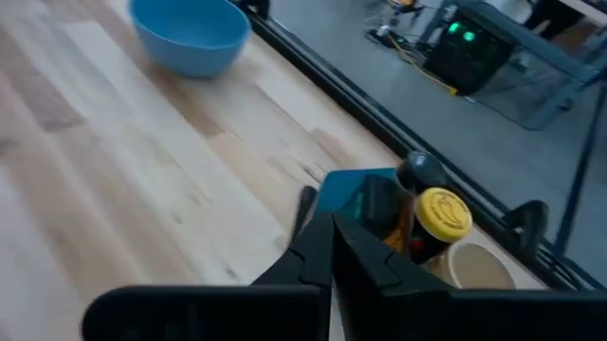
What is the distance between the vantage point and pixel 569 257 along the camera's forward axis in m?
1.777

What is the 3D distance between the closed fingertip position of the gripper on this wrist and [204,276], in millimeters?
212

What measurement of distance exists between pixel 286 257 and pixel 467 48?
114.37 inches

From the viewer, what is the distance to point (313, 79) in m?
0.516

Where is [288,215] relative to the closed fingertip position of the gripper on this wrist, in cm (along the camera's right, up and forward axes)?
(-2.7, -3.0, 23.6)

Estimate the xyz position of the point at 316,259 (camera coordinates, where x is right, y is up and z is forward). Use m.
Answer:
(0.003, -0.019, 0.069)

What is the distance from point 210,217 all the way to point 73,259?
0.117m

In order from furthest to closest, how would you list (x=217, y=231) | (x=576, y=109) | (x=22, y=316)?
(x=576, y=109), (x=217, y=231), (x=22, y=316)

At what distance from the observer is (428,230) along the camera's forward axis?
0.852 ft

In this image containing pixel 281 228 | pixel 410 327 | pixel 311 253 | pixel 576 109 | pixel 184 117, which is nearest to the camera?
pixel 410 327

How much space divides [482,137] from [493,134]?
160 mm

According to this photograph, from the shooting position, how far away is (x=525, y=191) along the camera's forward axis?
2050 mm

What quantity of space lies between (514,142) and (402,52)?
1194 millimetres

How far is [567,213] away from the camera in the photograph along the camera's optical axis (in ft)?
6.692

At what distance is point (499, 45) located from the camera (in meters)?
2.325

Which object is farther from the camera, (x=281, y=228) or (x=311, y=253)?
(x=281, y=228)

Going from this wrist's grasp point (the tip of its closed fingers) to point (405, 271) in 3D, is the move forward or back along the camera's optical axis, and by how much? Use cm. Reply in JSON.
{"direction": "back", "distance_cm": 4.5}

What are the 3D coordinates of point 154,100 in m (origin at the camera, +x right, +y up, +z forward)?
(-0.188, 0.090, 0.388)

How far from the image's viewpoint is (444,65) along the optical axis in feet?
8.516

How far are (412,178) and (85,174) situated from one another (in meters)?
0.319

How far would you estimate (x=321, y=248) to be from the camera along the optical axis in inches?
2.94

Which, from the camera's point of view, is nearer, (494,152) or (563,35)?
(494,152)

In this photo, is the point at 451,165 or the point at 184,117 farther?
the point at 451,165

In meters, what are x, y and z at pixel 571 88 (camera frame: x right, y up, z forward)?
(2.140, 0.670, 2.440)

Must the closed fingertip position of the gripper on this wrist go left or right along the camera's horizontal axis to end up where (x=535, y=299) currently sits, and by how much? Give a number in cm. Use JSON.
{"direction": "right", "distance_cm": 1.6}

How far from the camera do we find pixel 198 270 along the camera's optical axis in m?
0.281

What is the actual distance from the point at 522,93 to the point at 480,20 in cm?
95.1
